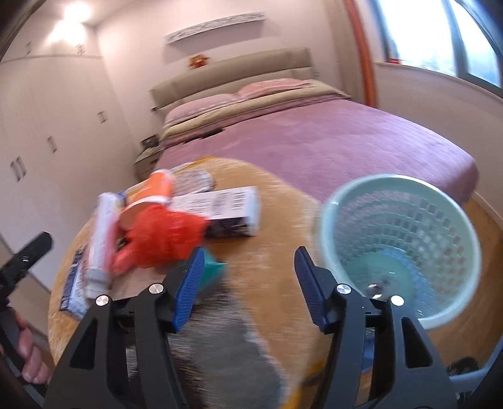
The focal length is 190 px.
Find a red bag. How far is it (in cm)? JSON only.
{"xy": [163, 235], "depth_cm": 19.3}
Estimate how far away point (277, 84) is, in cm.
153.1
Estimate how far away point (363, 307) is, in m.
0.06
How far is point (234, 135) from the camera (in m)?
1.21
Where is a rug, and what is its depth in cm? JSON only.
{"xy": [220, 355], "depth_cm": 13.6}
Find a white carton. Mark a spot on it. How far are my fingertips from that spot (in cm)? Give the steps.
Where the fingertips would meet: pixel (253, 257), depth ≈ 12.9 cm
White carton: pixel (220, 204), depth ≈ 24.3 cm
Ahead = object depth - fingertip depth = 24.3 - 12.9 = 11.4 cm
Right of the fingertips ≈ -4.0 cm
Down from the fingertips ≈ -3.6 cm
Distance = √(ahead² + right² + down²) = √(11.4² + (-4.0)² + (-3.6)²) = 12.6 cm
